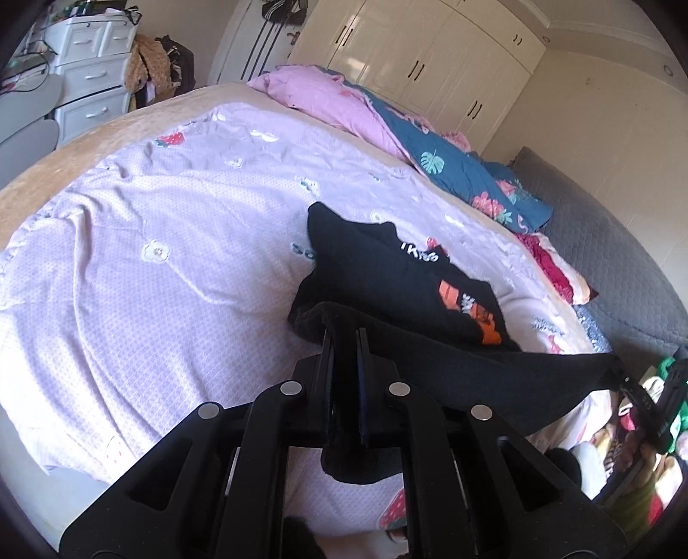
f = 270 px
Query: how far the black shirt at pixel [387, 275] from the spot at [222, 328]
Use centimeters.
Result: Just about 22.8 cm.
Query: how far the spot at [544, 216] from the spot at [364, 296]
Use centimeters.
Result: Just about 173.2 cm.
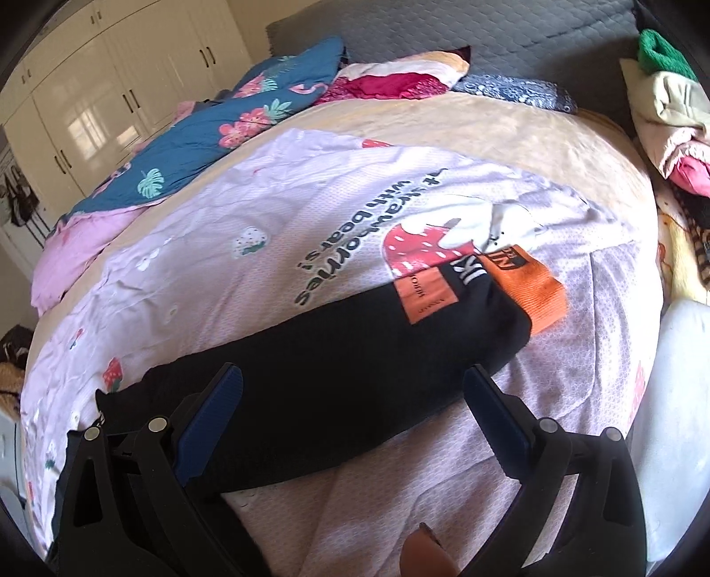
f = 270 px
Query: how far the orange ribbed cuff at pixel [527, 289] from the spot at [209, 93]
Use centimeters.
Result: Just about 285.0 cm.
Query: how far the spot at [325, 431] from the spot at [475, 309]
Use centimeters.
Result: Just about 13.7 cm.
